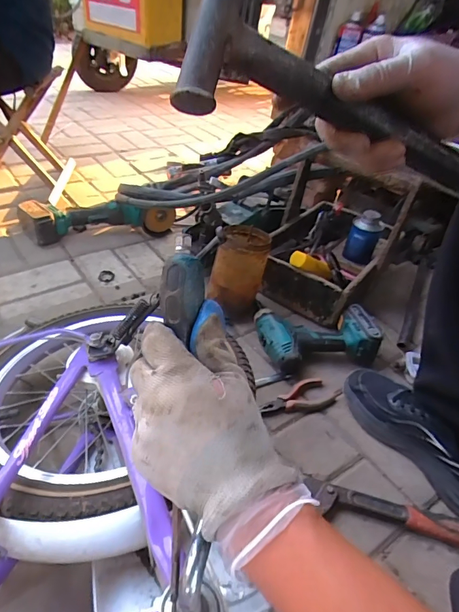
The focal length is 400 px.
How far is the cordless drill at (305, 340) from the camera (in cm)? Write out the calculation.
Edge pixels: (259, 341), (382, 336)
Physical span ≈ 23.8 cm
Apparent span = √((382 − 259)² + (341 − 336)²) = 123 px
Depth = focal length × physical span ÷ apparent span = 400 × 23.8 ÷ 123 = 77.4 cm
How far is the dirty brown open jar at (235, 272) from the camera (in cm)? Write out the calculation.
Edge pixels: (250, 226), (227, 316)
Physical span ≈ 19.1 cm
Apparent span = √((250 − 227)² + (316 − 226)²) = 93 px
Depth = focal length × physical span ÷ apparent span = 400 × 19.1 ÷ 93 = 82.2 cm
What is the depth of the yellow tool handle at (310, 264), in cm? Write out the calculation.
Edge pixels: (290, 255), (332, 274)
Physical span ≈ 9.2 cm
Apparent span = √((332 − 290)² + (274 − 255)²) = 46 px
Depth = focal length × physical span ÷ apparent span = 400 × 9.2 ÷ 46 = 80.0 cm
